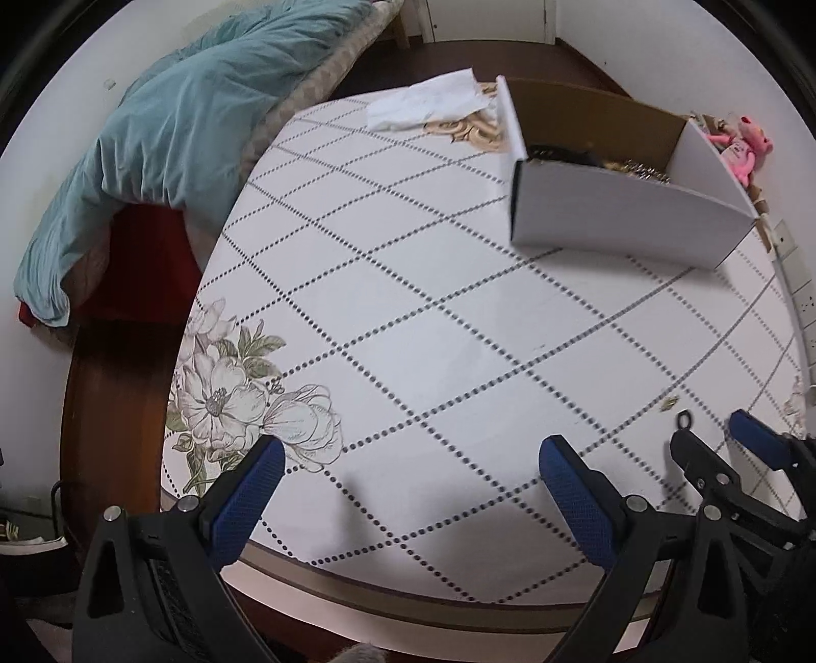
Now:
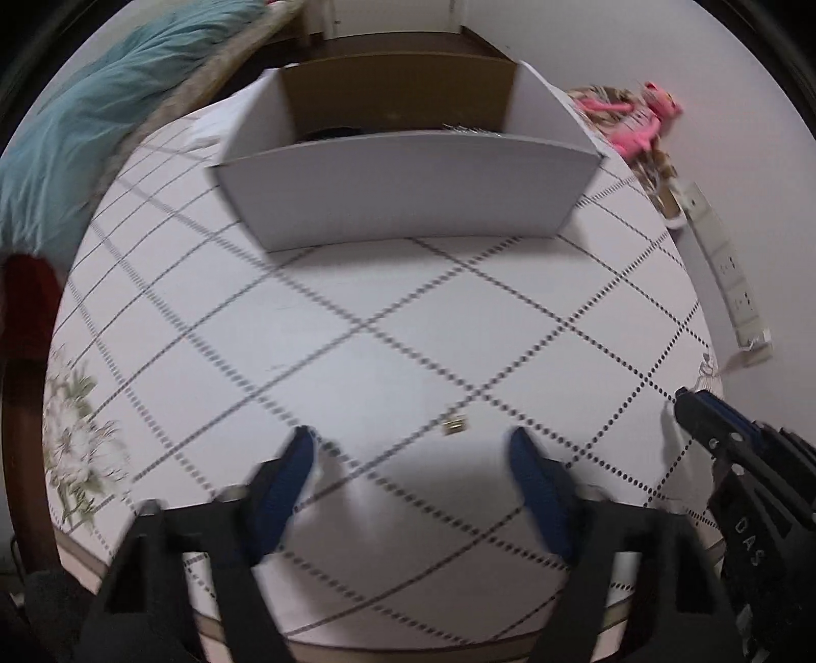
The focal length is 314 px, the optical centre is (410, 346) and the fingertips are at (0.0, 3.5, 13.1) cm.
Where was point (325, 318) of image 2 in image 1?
[578, 310]
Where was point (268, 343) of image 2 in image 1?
[534, 324]
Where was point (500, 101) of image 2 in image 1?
[668, 148]
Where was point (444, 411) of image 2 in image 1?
[660, 393]
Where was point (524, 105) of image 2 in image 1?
[690, 157]
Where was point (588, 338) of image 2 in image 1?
[733, 352]
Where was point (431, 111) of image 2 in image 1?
[618, 146]
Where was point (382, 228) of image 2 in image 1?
[614, 244]
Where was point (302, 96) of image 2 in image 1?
[522, 109]
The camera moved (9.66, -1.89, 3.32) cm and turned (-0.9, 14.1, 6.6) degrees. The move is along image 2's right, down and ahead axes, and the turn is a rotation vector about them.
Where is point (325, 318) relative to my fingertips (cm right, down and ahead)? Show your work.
In image 1: (578, 310)
Lens distortion: too large to triangulate
Estimated depth ≈ 15.3 cm
Right of the camera ≈ -4.3 cm
Down from the camera ≈ -1.4 cm
Offset = (right, down, depth) - fingertips = (-4.3, -1.4, 15.3) - (0.0, 3.5, 13.1) = (-4.3, -4.9, 2.2) cm
Between the fingers? no
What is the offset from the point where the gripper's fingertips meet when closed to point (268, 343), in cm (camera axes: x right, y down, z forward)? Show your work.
In image 1: (534, 324)
Lens distortion: too large to triangulate
Estimated depth ≈ 14.8 cm
Right of the camera ≈ -7.2 cm
Down from the camera ≈ -0.2 cm
Offset = (right, down, depth) - fingertips = (-7.2, -0.2, 14.8) - (0.0, 3.5, 13.1) = (-7.2, -3.7, 1.7) cm
Between the fingers? no
